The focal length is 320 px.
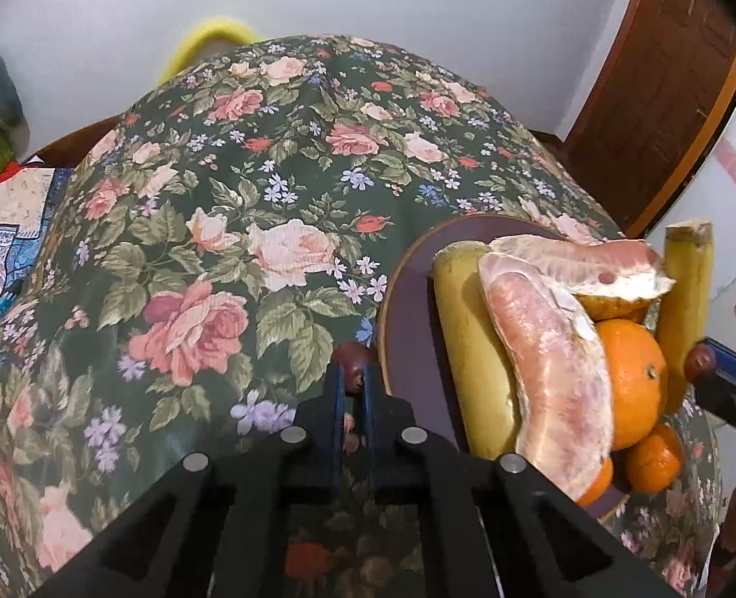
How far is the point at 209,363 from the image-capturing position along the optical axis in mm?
126

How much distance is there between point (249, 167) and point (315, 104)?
10.7 cm

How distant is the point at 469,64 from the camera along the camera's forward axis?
3.898 ft

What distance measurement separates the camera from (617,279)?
0.12 meters

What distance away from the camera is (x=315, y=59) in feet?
0.98

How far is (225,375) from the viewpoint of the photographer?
0.12 meters

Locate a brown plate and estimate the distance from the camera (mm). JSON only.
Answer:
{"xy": [407, 291], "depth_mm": 153}

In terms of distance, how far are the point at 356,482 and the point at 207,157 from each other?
226mm

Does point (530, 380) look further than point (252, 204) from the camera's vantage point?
No

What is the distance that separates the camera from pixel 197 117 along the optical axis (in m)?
0.27

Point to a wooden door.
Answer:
[666, 90]

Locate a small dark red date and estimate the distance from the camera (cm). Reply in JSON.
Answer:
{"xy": [353, 361], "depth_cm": 12.7}

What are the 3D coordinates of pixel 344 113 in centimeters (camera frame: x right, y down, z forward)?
(-2.3, -18.6, 28.0)

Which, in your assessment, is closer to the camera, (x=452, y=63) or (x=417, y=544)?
(x=417, y=544)

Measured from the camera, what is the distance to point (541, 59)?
1.20m

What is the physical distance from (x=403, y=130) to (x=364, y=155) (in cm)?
7.3

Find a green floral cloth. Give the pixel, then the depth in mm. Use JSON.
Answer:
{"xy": [232, 229], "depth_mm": 183}

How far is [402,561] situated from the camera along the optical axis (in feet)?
0.30

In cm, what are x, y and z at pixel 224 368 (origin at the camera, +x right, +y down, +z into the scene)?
(-6.2, 3.1, 12.6)

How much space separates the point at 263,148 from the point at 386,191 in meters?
0.11

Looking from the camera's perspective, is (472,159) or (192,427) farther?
(472,159)
